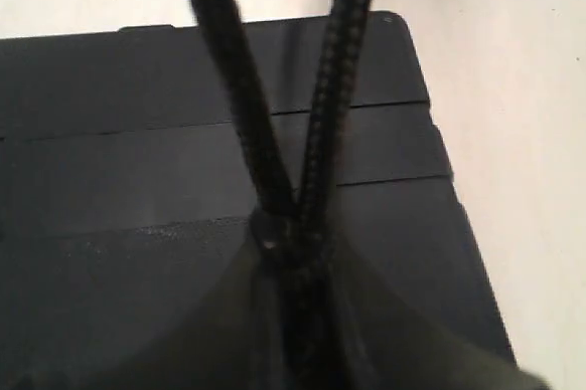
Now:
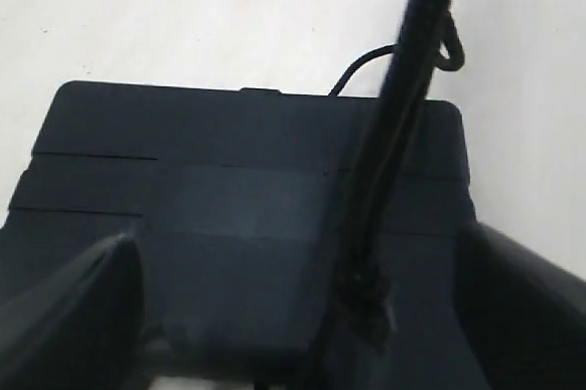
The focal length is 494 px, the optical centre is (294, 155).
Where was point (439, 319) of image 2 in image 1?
[420, 288]
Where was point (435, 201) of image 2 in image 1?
[391, 136]
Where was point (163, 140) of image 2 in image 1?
[11, 111]
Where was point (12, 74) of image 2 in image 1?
out of view
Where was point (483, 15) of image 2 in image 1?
out of view
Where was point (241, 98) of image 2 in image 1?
[120, 39]
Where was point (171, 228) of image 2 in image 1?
[34, 232]
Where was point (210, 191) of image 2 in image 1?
[87, 171]
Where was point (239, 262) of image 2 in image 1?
[138, 263]
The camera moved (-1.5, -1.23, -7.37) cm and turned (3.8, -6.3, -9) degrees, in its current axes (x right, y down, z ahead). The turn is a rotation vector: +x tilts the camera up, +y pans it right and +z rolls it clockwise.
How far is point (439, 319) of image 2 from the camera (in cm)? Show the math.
Same point in image 1: (420, 288)
Lens distortion: small
With the camera's turn undone = (420, 288) rotated by (-3.8, 6.3, 9) degrees = (456, 352)
Shift in y = 352 - 319 = 33 px
Pixels from centre = 352 - 155 = 197 px
Depth = (focal length * move down - pixels from centre * move ahead) / shift = (494 * (-1.23) - 197 * (-7.37)) / 33 = (-607.62 - (-1451.89)) / 33 = 844.27 / 33 = 25.6 cm
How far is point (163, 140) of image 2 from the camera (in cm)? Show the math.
Same point in image 1: (11, 111)
Lens distortion: small
With the camera's turn undone = (11, 111) rotated by (-3.8, 6.3, 9) degrees = (87, 108)
Shift in x = 87 - 163 = -76 px
Pixels from centre = 87 - 294 = -207 px
Depth = (focal length * move right - pixels from centre * move ahead) / shift = (494 * (-1.5) - (-207) * (-7.37)) / (-76) = (-741 - 1525.59) / (-76) = -2266.59 / (-76) = 29.8 cm
